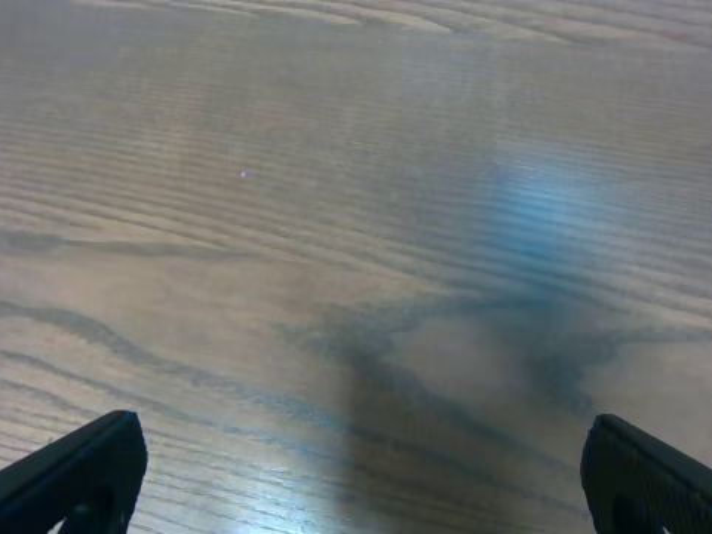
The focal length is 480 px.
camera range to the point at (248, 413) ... 22.3 centimeters
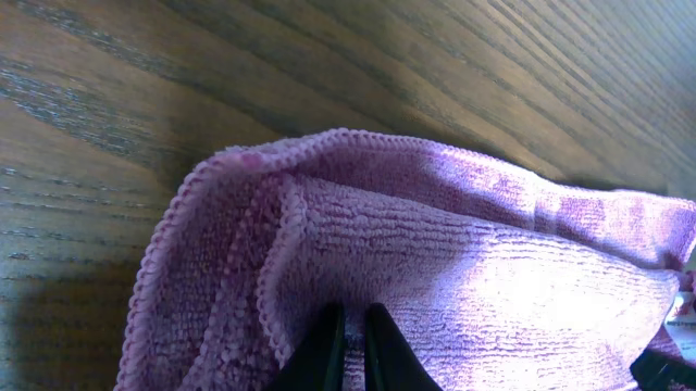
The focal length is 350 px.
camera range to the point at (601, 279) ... 15.8 centimeters
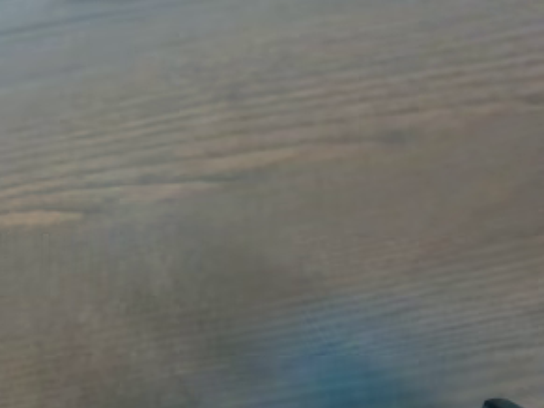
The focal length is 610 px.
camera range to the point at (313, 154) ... 32.6 centimeters
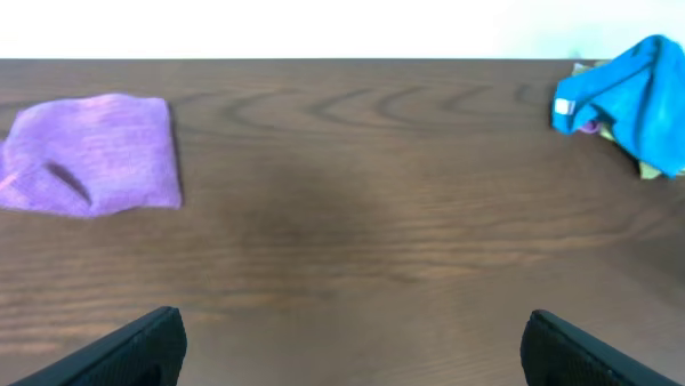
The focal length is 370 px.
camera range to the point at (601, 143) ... 56.6 centimeters
